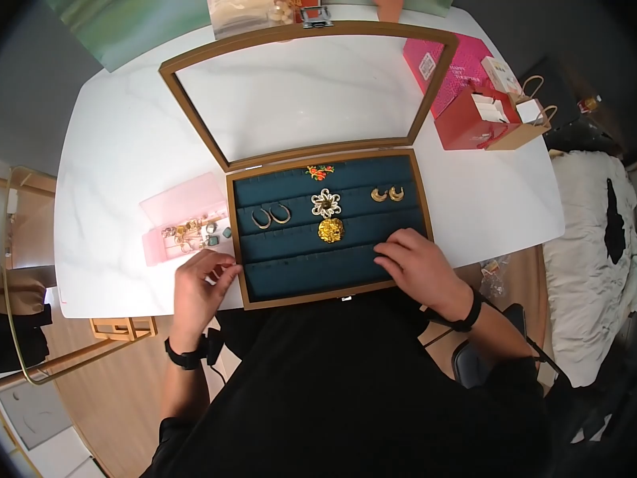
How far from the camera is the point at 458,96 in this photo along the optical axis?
34.3 cm

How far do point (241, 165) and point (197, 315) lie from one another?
26.1cm

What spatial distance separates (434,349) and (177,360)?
1067 millimetres

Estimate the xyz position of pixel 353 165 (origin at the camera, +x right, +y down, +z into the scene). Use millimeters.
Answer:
(63, -135, 431)

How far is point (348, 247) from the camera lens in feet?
1.360

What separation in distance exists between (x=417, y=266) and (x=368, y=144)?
238 millimetres

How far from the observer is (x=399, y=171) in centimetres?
42.6

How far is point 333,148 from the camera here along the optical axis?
0.417 metres

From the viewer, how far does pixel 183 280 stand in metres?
0.299

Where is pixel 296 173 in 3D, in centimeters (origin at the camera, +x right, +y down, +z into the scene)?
(-3.9, -11.8, 42.6)

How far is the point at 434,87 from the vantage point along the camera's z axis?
277 mm

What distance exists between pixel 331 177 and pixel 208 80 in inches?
15.11

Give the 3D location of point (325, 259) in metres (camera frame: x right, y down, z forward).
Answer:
(0.012, 0.034, 0.417)

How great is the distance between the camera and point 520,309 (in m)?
0.696

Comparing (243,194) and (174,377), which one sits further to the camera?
(243,194)

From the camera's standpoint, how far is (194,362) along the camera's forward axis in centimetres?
31.4

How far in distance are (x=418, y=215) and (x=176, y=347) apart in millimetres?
465

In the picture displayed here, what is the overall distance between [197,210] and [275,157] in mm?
184

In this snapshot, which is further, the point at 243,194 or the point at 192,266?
the point at 243,194

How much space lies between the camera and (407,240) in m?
0.346
